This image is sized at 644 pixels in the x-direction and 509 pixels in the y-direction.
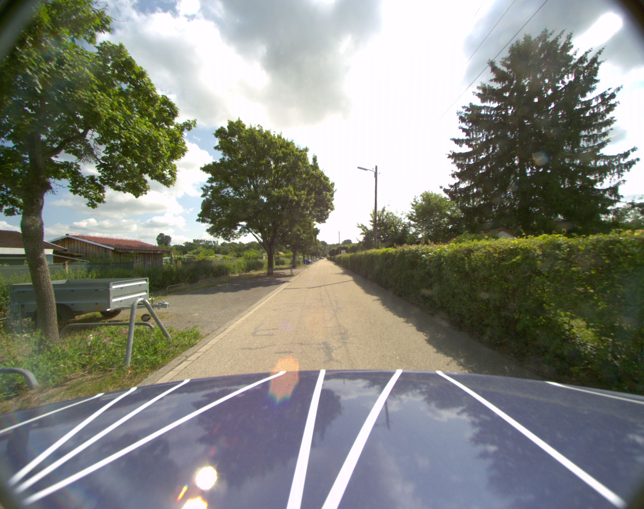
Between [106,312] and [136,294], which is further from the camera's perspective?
[136,294]

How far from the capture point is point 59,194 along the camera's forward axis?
195 inches

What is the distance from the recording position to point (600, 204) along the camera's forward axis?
1215 centimetres

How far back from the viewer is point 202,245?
2182 inches

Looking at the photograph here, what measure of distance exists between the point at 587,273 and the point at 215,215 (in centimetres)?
1847

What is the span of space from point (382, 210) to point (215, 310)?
17262 mm

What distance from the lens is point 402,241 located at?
20.4 meters

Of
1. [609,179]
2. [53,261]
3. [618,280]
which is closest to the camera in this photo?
[618,280]

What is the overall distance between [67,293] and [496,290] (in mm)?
8266

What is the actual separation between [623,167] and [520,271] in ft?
60.2

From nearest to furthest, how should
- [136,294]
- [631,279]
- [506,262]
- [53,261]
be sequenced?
[631,279] < [506,262] < [136,294] < [53,261]

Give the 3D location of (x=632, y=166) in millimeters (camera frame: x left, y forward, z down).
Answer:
(-17361, 12706, -5051)

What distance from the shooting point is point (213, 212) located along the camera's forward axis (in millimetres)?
15774

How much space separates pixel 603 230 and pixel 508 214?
4737 millimetres

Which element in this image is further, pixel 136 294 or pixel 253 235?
pixel 253 235

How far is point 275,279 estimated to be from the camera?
54.4 feet

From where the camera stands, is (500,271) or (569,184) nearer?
(500,271)

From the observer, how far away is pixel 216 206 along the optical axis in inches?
552

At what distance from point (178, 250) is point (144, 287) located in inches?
2631

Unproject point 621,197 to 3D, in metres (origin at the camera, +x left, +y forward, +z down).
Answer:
(-16.70, 12.68, -3.32)

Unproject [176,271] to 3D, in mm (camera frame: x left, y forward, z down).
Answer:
(9079, 14016, 875)

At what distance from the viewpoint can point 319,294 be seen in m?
9.72

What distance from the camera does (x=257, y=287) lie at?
12.8 metres
